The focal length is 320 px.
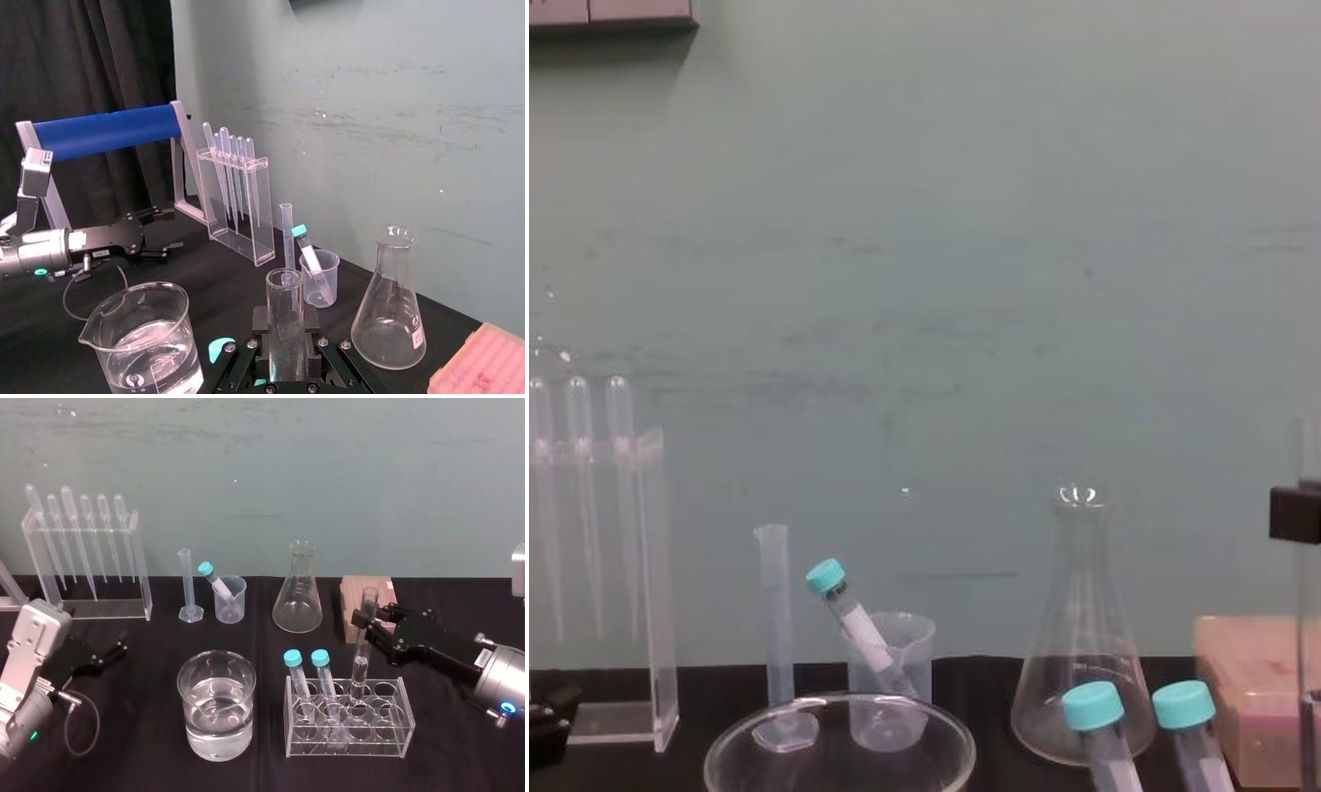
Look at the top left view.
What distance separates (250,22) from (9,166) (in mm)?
926

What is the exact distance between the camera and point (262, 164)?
0.533 metres

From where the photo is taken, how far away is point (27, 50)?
1.003 m

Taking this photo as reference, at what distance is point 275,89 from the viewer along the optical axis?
3.205ft

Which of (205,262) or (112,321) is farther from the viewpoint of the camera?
(205,262)

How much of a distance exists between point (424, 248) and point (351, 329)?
0.407m

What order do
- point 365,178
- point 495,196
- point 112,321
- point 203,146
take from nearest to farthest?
point 112,321
point 495,196
point 365,178
point 203,146

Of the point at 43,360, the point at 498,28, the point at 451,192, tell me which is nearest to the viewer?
the point at 43,360

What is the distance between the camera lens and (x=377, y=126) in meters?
0.740

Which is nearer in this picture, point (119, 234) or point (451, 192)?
point (119, 234)

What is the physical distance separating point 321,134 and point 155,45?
0.673m

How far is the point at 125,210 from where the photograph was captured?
1.126 metres

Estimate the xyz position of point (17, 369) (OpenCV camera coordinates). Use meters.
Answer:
(-0.317, 0.213, 0.408)

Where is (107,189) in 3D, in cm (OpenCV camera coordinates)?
(-55.4, -4.6, 112.3)

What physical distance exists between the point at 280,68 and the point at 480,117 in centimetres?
55.2

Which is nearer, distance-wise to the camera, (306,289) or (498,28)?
(306,289)

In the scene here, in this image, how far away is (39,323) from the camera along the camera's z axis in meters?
0.484

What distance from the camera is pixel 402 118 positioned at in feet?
2.257

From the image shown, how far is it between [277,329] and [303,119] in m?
0.833

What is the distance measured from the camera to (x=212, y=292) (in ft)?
1.715

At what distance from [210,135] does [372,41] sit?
40.6 centimetres

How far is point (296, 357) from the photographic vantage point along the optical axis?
150 millimetres

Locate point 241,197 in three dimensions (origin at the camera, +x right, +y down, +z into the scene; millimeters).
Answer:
(-45, -9, 602)
